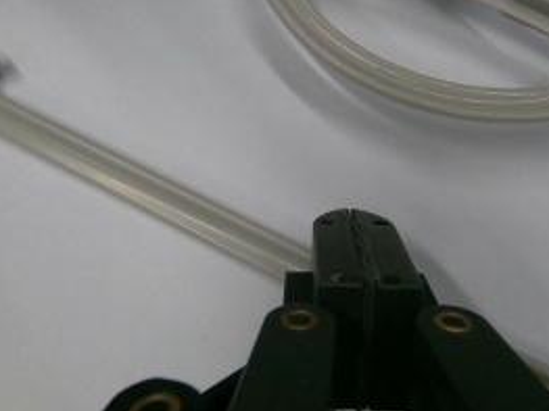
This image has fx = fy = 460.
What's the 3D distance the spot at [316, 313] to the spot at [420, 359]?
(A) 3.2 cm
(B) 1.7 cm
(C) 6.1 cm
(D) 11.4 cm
(B)
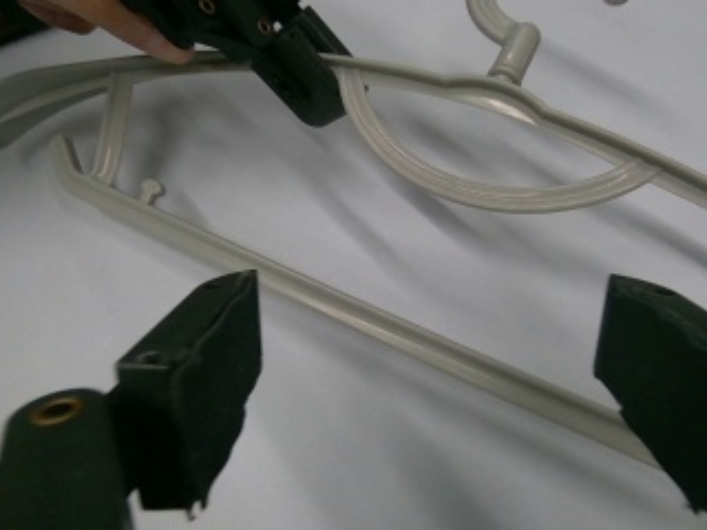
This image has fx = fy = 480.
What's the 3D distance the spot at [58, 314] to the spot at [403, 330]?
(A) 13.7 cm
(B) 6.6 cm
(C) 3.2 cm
(A)
